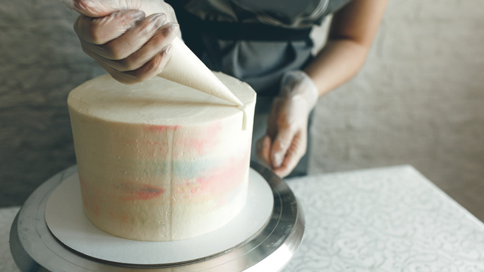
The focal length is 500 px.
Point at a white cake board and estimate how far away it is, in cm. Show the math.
Position in the image: (152, 252)
Endpoints: (50, 230), (266, 222)
Span in the image = √((266 − 50)² + (230 − 222)²) = 216 px
Physical span ≈ 22.5 cm
Distance = focal length × physical span ÷ span in the image = 500 × 22.5 ÷ 216 = 52.1 cm
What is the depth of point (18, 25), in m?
0.81
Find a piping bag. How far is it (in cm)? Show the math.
Position in the image: (197, 78)
Endpoints: (171, 56), (242, 105)
Span in the image = √((242 − 171)² + (105 − 56)²) = 86 px
Physical span ≈ 8.5 cm
Distance = focal length × physical span ÷ span in the image = 500 × 8.5 ÷ 86 = 49.4 cm
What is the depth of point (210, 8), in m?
0.71
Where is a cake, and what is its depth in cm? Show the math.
Position in the image: (161, 157)
Endpoints: (75, 146), (248, 166)
Span in the image = √((248 − 75)² + (166 − 146)²) = 174 px
Physical span ≈ 17.6 cm
Distance = focal length × physical span ÷ span in the image = 500 × 17.6 ÷ 174 = 50.6 cm
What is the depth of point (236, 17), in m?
0.73
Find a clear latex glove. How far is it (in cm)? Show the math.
Position in the image: (288, 123)
Endpoints: (275, 172), (302, 72)
Span in the image = √((302 − 275)² + (172 − 72)²) = 104 px
Physical span ≈ 15.2 cm
Distance = focal length × physical span ÷ span in the image = 500 × 15.2 ÷ 104 = 73.1 cm
